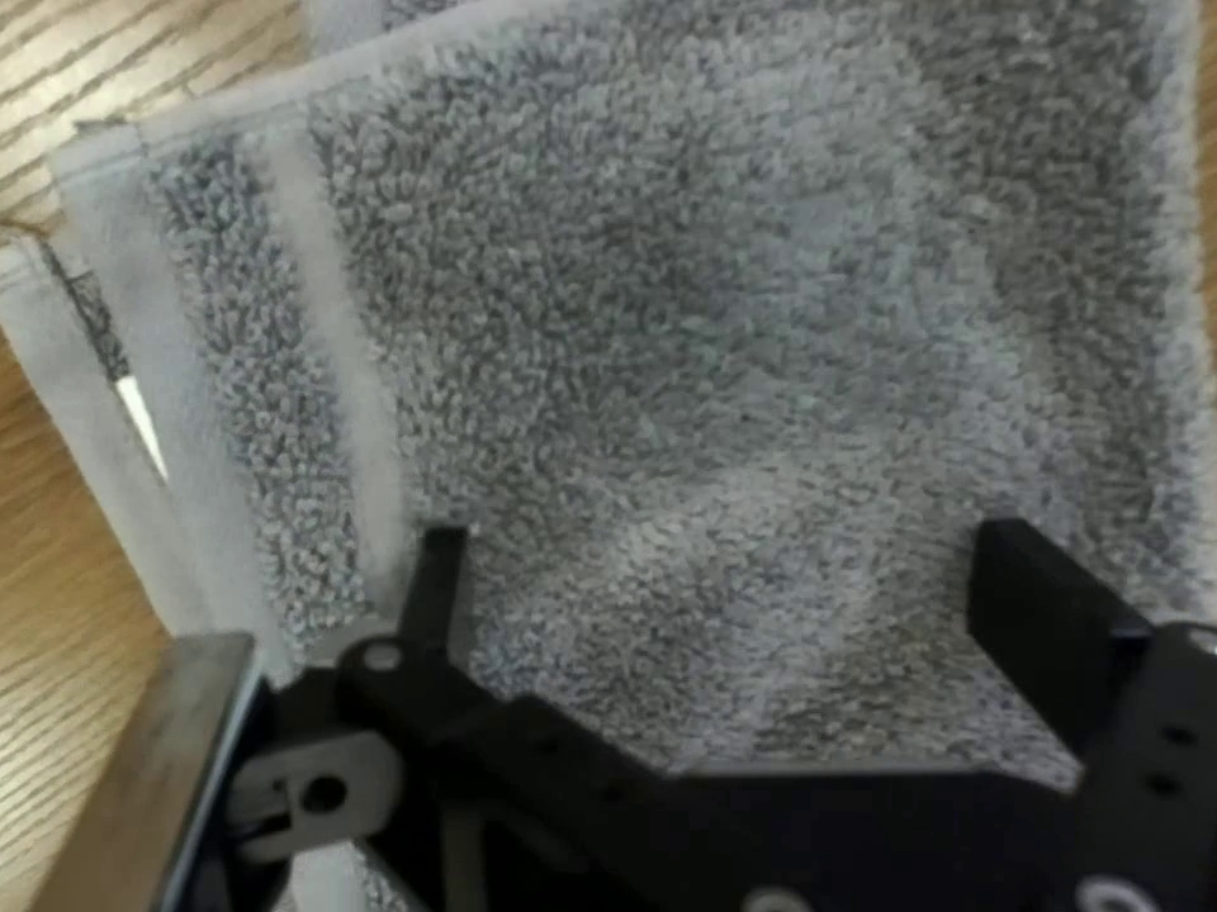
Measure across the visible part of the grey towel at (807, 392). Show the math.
Real size ≈ 18.6 cm
Opposite edges: (146, 392), (1213, 392)
Size in the image = 1213 - 146 = 1067 px
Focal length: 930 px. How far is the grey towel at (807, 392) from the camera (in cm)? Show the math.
Depth = focal length × real size / size in the image = 930 × 18.6 / 1067 = 16.2 cm
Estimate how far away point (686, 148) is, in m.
0.15
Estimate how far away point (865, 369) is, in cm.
16.3
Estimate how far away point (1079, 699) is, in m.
0.13
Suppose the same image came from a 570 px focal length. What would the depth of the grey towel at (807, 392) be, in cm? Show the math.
Depth = focal length × real size / size in the image = 570 × 18.6 / 1067 = 9.9 cm
